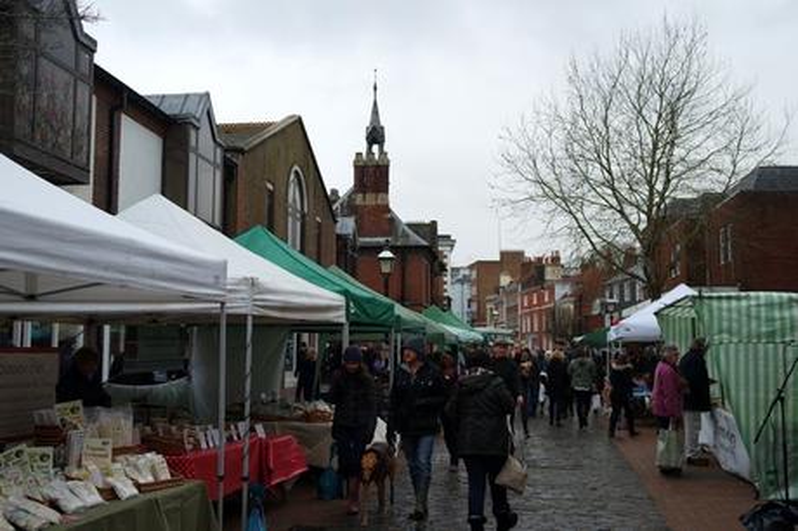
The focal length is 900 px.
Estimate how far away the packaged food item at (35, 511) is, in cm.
502.9
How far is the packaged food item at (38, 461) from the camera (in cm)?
568.8
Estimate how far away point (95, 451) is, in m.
6.332
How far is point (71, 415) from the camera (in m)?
6.879
